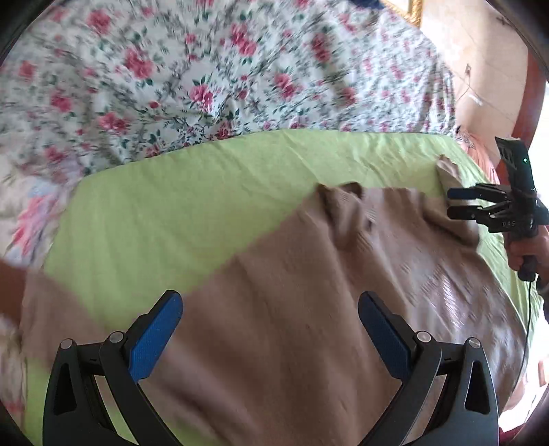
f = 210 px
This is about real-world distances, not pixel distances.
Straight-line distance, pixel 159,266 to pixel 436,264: 41.7 cm.
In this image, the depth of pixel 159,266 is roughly 23.2 cm.
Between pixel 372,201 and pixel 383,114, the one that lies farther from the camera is pixel 383,114.
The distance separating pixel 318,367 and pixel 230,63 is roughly 39.3 cm.
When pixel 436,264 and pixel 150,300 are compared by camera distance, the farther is pixel 436,264.
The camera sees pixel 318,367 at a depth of 15.4 cm.
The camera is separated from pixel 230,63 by 24.3 cm.
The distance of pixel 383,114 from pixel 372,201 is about 34.6 cm.
